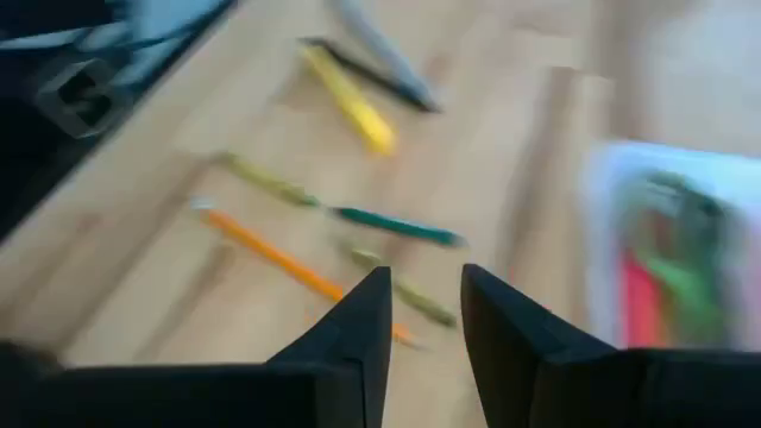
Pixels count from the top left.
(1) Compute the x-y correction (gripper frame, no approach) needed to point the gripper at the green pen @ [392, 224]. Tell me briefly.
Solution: Go 0.7 cm left and 3.8 cm down.
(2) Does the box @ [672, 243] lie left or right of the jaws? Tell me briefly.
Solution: Right for the box @ [672, 243].
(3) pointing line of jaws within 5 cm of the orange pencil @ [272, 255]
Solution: Nope.
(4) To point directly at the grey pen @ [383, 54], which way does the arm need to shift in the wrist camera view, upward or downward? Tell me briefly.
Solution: Head up to aim at the grey pen @ [383, 54].
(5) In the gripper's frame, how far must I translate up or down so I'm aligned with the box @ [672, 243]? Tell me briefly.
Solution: It's 4.6 cm down in the gripper's frame.
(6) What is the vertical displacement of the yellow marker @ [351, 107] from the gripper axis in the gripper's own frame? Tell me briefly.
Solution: I'd say 3.1 cm up.
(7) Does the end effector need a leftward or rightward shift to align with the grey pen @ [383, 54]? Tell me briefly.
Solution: Left, I think.
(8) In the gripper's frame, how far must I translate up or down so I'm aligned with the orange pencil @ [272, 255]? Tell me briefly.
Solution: You'd move 5.4 cm down.
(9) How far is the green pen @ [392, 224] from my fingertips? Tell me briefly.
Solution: Around 14.6 cm, I'd say.
